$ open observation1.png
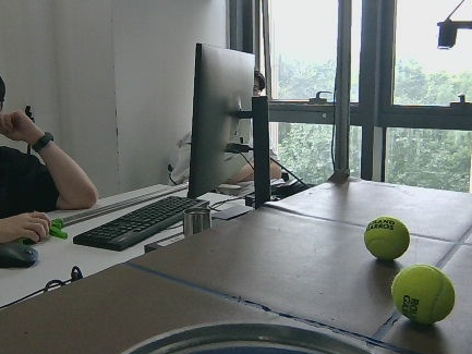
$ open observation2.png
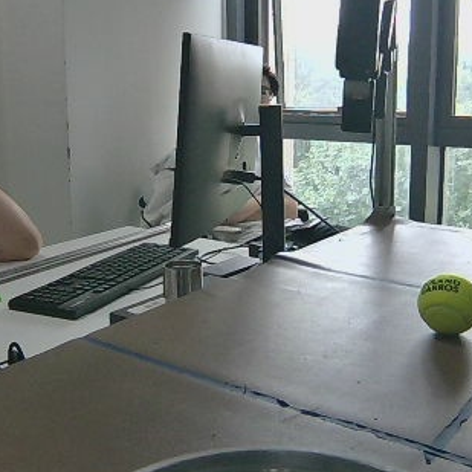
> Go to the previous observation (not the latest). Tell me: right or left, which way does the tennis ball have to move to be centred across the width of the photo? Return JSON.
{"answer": "left"}
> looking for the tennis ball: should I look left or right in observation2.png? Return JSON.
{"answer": "right"}
